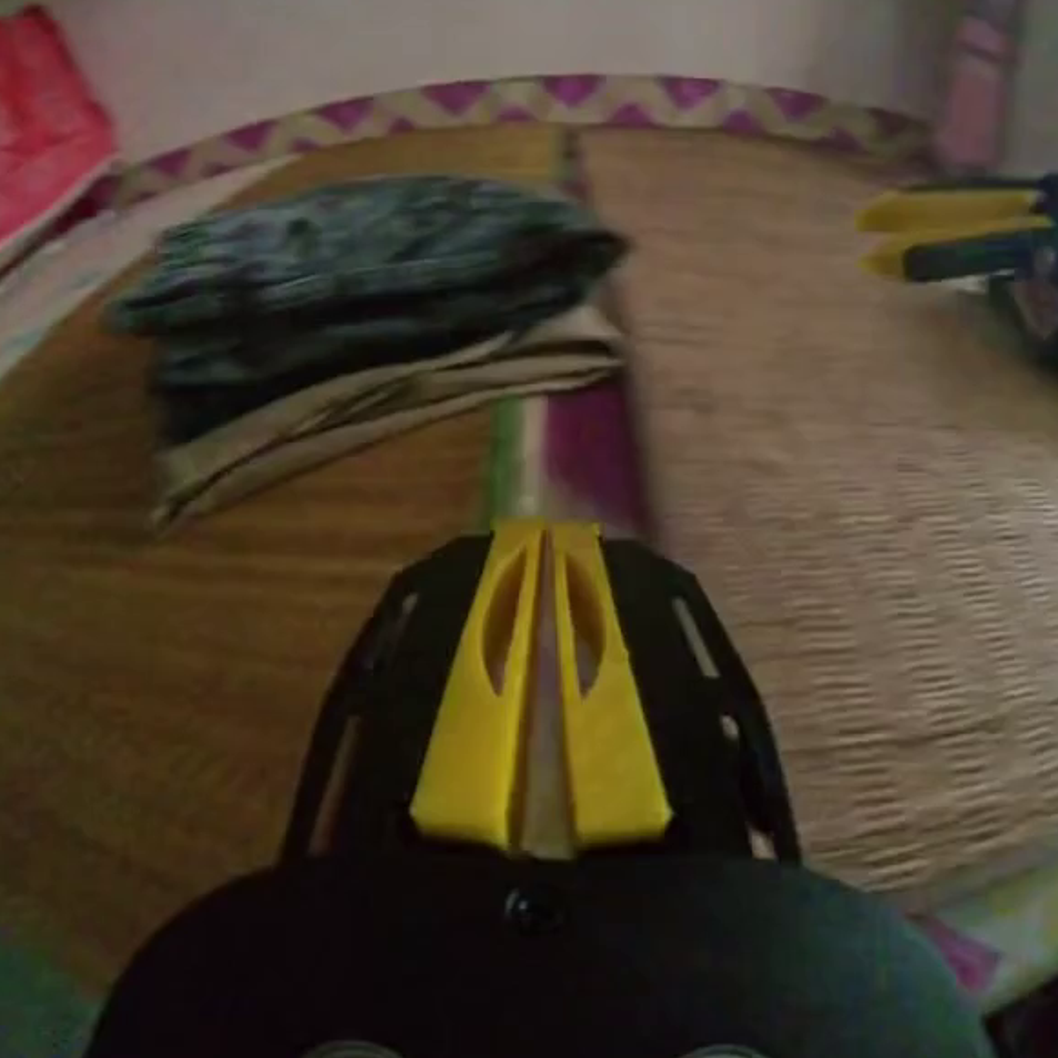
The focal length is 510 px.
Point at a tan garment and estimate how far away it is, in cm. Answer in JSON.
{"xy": [569, 352], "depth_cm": 42.9}
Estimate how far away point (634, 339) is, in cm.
48.1
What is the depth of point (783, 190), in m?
0.875
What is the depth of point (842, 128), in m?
1.260
